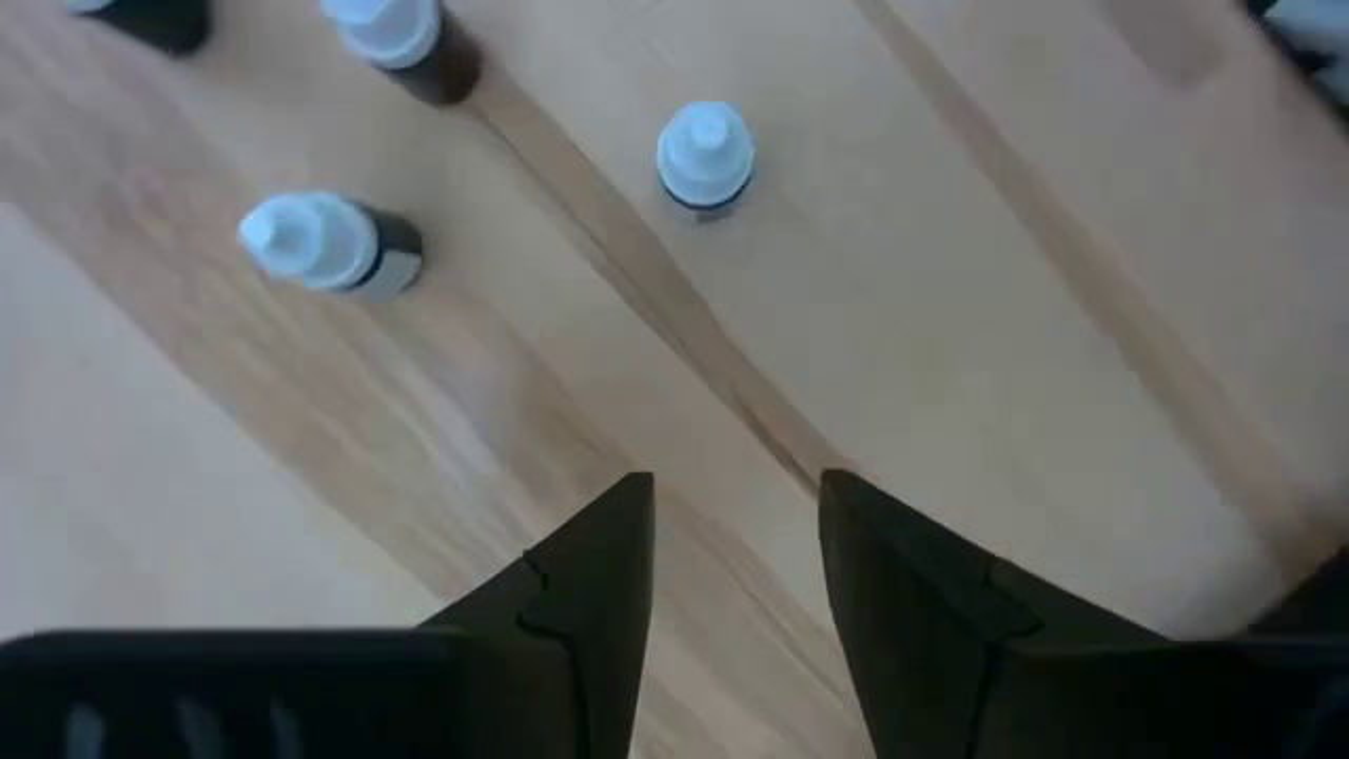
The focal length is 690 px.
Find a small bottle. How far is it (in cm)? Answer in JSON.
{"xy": [325, 243], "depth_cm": 12.3}
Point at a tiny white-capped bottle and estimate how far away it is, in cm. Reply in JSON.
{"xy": [705, 146], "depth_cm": 12.5}
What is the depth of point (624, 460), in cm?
16.5
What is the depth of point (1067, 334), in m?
0.160
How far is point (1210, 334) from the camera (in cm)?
15.9
